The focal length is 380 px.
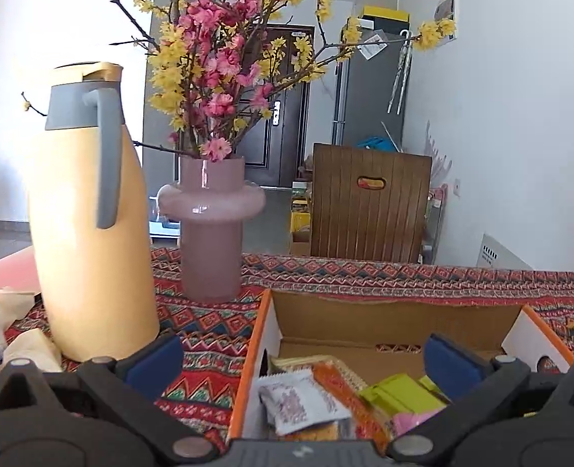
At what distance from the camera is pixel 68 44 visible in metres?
2.33

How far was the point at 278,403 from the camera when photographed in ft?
0.92

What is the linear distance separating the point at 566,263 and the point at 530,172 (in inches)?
15.92

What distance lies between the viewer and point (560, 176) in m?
1.01

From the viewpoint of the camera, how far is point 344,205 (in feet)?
4.02

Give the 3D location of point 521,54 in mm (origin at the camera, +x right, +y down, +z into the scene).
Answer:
(951, -749, 1204)

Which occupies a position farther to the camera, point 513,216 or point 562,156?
point 513,216

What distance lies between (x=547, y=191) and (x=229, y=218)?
1.17 meters

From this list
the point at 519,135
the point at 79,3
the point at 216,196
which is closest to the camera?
the point at 216,196

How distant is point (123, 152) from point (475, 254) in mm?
1674

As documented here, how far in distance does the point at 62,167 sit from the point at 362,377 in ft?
1.22

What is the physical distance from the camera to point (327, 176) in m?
1.22

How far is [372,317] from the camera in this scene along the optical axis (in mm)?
423

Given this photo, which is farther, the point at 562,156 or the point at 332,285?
the point at 562,156

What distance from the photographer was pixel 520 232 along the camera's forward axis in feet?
4.15

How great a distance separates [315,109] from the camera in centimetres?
460.3

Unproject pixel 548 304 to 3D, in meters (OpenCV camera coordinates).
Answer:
(0.470, 0.124, 0.552)

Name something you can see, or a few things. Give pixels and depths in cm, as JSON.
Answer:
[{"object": "patterned tablecloth", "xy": [203, 327], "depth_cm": 45.8}, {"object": "snack packets", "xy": [309, 401], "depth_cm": 28.0}, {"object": "cardboard box", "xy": [390, 317], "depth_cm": 42.0}]
